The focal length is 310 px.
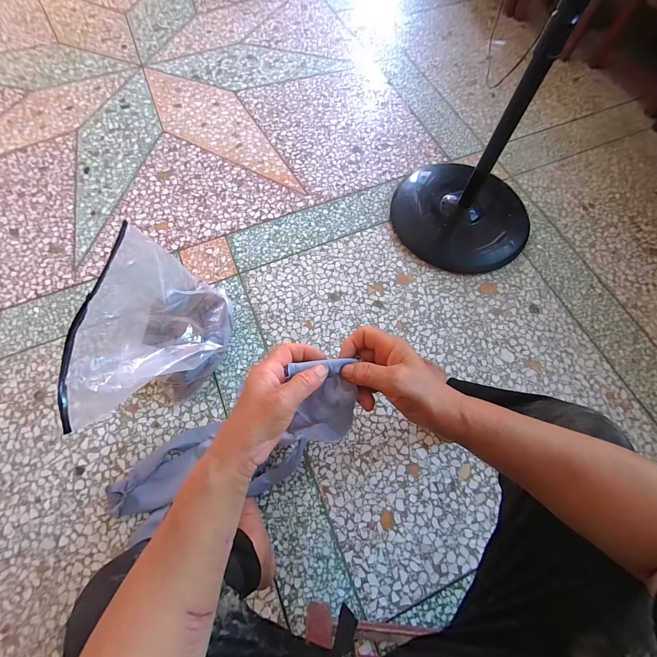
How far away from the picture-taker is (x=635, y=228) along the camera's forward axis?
0.938 m

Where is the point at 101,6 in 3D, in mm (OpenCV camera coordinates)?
(-1019, -1448, 1377)

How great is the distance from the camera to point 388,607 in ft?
2.037

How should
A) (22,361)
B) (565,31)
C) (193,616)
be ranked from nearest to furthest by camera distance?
(193,616) < (565,31) < (22,361)

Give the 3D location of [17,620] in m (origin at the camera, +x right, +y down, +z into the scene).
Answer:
(-0.618, 0.580, 0.608)

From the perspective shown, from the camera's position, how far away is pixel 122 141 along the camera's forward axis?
1082mm

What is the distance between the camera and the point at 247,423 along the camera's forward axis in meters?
0.255

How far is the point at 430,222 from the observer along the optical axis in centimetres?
92.9

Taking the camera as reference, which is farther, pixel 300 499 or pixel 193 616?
pixel 300 499

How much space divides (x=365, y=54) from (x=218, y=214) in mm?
968

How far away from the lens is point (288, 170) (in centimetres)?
104.6

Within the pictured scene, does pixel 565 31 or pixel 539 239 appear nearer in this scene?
pixel 565 31

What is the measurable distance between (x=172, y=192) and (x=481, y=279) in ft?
3.331

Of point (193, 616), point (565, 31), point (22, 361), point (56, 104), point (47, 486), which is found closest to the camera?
point (193, 616)

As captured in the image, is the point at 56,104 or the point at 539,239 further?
the point at 56,104

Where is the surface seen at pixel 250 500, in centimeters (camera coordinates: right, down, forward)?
(-17.1, 37.6, 67.0)

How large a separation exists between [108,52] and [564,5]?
1617 mm

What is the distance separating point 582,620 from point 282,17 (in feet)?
6.637

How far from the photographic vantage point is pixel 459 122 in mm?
1128

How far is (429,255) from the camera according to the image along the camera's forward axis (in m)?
0.924

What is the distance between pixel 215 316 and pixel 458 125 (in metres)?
1.104

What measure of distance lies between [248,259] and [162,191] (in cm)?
40.4

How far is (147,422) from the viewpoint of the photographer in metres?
0.749
